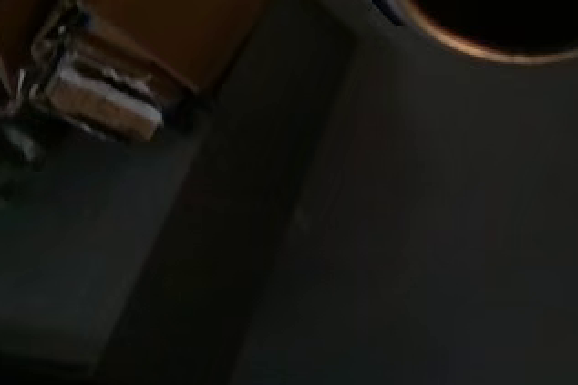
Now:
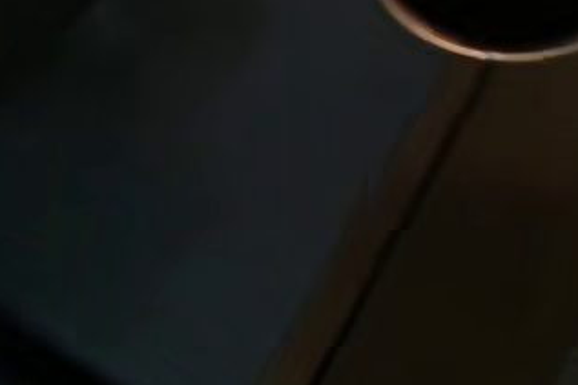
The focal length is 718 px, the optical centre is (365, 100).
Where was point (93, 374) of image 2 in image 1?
out of view
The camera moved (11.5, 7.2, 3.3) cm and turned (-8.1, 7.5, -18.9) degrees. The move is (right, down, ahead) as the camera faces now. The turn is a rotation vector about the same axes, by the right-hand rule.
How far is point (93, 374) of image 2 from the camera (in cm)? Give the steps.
Same point in image 1: out of view, so can't triangulate
Depth by eye: about 52.4 cm
